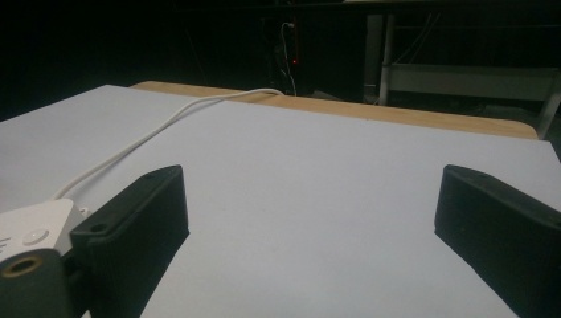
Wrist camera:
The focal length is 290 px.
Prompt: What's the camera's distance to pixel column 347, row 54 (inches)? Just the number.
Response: 78.7

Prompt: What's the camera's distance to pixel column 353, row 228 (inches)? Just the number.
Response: 9.7

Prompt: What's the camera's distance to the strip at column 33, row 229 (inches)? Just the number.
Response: 8.8

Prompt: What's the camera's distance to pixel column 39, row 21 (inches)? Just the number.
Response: 31.9

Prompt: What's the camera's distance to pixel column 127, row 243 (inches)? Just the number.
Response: 2.5

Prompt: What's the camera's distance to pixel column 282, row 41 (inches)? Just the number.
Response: 82.5

